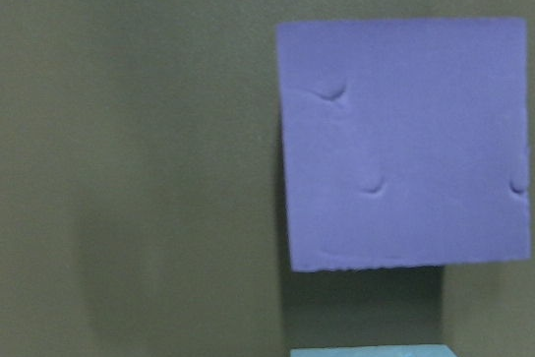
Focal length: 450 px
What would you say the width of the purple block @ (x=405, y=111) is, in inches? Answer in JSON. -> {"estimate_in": 2.4}
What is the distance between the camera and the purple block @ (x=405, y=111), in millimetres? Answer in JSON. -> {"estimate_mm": 111}
